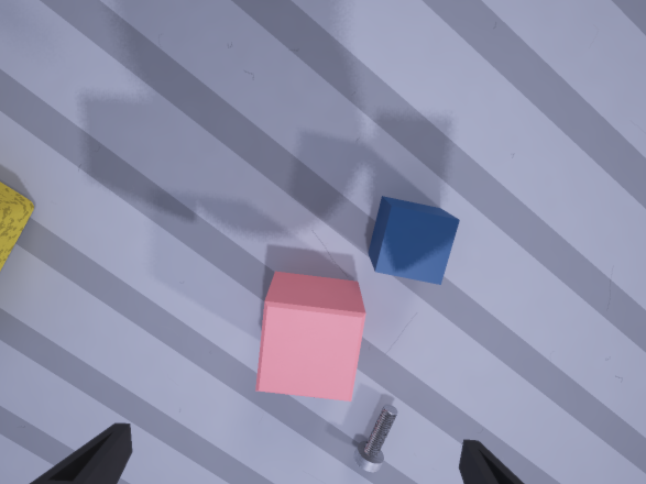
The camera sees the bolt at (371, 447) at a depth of 21.7 centimetres.
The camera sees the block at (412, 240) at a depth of 17.1 centimetres.
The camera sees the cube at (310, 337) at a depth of 16.8 centimetres.
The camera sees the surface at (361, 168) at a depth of 19.2 centimetres.
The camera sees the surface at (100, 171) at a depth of 19.3 centimetres.
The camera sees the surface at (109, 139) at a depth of 18.9 centimetres.
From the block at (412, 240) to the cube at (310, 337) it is 5.7 centimetres.
